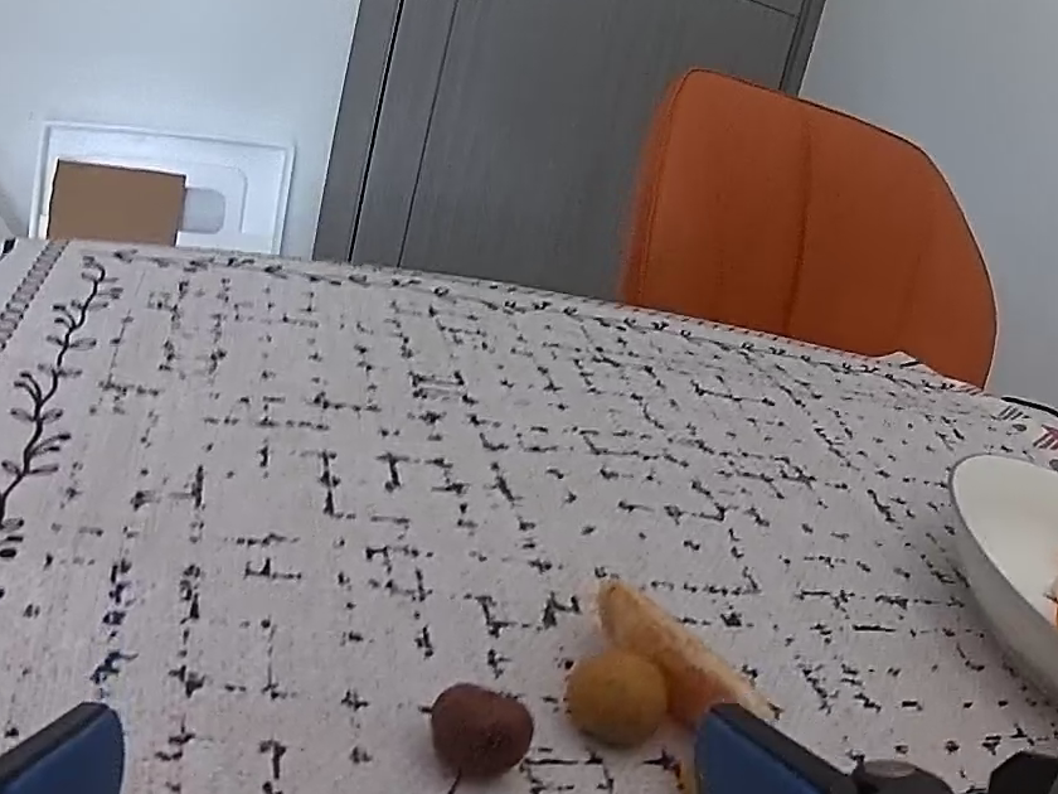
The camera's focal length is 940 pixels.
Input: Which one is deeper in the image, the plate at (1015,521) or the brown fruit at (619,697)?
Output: I'd go with the plate.
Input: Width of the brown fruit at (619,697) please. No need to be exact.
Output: I'd say 1 inch.
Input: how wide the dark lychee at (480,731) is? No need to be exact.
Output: That'd be about 1 inch.
